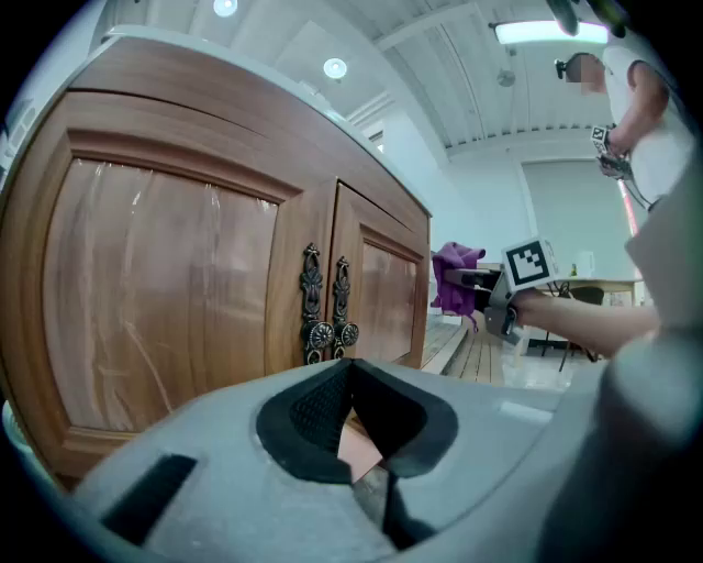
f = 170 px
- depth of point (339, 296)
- 6.3 inches
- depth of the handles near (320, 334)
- 4.8 inches
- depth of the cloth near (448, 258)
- 11.0 inches
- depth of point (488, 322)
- 8.9 inches
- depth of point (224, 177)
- 3.5 inches
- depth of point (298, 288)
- 5.1 inches
